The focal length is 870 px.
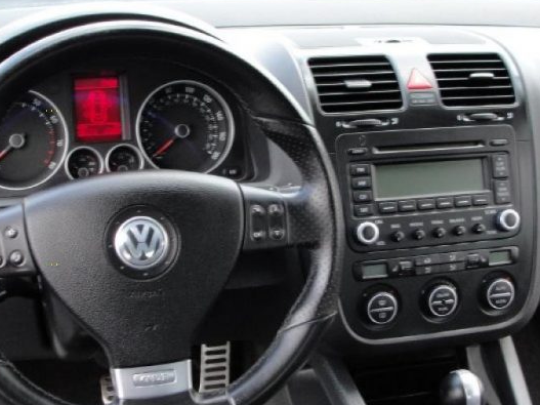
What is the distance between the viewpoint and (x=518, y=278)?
202 cm

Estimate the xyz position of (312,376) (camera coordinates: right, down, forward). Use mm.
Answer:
(98, 409, 2045)

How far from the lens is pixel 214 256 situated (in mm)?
1478

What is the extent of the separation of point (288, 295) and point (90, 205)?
0.56 meters

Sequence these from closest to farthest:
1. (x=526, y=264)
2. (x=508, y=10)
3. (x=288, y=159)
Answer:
(x=288, y=159), (x=526, y=264), (x=508, y=10)

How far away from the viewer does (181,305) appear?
146cm

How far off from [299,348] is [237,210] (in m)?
0.26

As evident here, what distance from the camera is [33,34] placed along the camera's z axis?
141 centimetres

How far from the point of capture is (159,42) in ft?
4.69

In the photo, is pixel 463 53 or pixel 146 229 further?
pixel 463 53

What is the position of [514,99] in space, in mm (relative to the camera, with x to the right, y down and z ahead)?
(565, -236, 2029)

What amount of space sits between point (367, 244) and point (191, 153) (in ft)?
1.40

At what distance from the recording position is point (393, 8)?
7.74ft

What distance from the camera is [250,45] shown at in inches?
74.7

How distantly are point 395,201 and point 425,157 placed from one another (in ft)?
0.42

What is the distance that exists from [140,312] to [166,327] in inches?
2.0

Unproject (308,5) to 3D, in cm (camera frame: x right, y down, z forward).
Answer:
(10, -51, 227)

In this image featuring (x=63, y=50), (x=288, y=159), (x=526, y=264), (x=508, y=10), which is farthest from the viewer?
(x=508, y=10)

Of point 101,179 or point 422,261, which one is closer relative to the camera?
point 101,179

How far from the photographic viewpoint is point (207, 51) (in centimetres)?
144

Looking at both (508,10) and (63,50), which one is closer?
(63,50)

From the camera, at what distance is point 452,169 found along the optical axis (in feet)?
6.44

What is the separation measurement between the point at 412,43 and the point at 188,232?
0.87 meters
